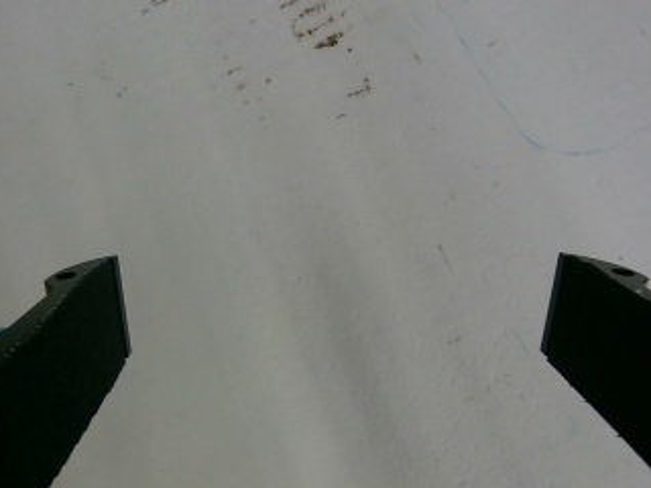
From the lens, the stained white tabletop at (x=314, y=153) is about 0.232 meters away.
From the lens, the spot at (x=633, y=181) is about 0.229 meters away.
From the lens, the spot at (x=121, y=466) is about 0.210 meters away.
From the lens, the spot at (x=534, y=84) is about 0.237 meters away.
